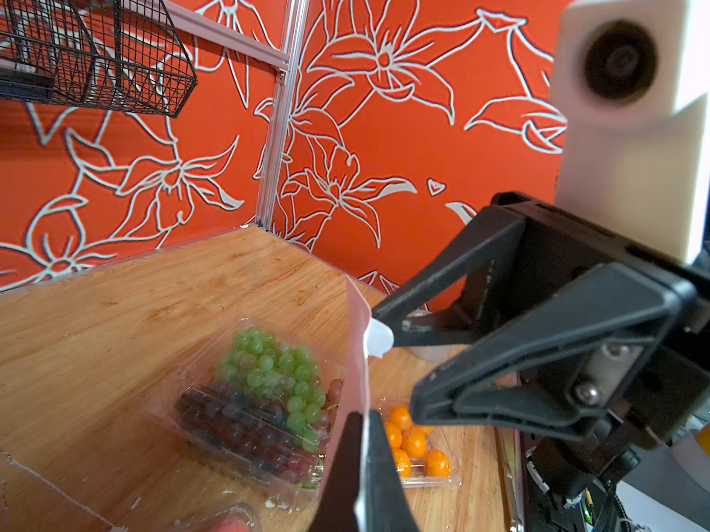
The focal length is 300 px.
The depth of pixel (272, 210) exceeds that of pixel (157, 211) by 29.5cm.
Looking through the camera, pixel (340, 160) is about 77.1cm away.
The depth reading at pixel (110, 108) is 36.0cm.
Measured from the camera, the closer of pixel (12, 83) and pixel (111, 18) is pixel (12, 83).
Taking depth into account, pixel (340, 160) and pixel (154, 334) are 54.7cm apart.
